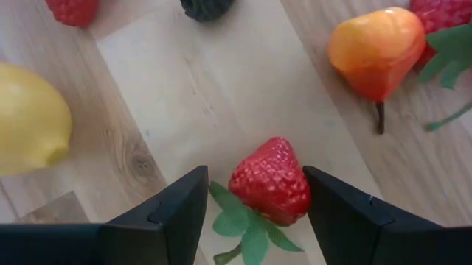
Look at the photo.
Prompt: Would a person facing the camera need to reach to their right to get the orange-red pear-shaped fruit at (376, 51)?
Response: no

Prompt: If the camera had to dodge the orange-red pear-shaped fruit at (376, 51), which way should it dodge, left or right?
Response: left

